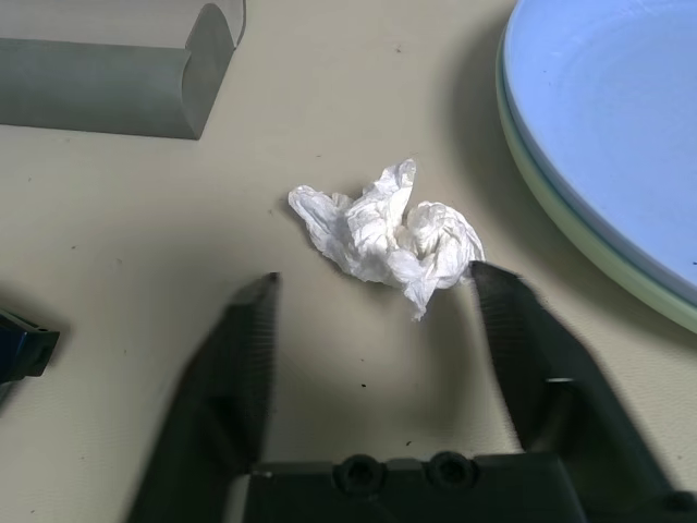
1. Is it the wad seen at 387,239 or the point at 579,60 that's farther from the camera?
point at 579,60
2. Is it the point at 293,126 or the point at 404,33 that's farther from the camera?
point at 404,33
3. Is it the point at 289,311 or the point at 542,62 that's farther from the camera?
point at 542,62
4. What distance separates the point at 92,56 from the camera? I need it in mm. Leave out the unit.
151
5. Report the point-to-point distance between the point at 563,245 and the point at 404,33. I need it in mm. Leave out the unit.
123
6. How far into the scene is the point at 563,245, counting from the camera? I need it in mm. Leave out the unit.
140
